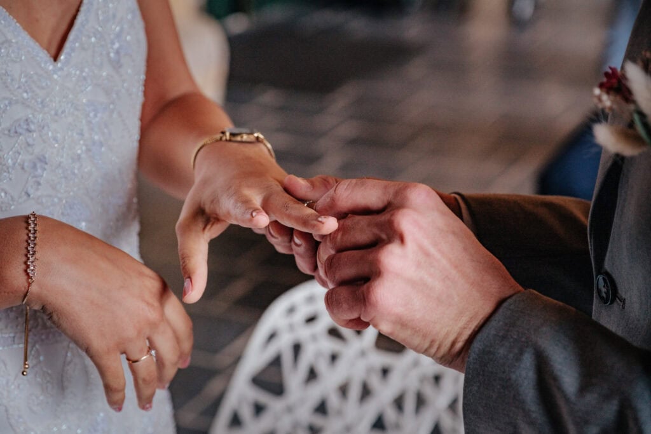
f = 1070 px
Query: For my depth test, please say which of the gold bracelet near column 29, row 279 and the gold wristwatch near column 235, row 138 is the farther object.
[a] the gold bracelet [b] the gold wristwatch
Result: b
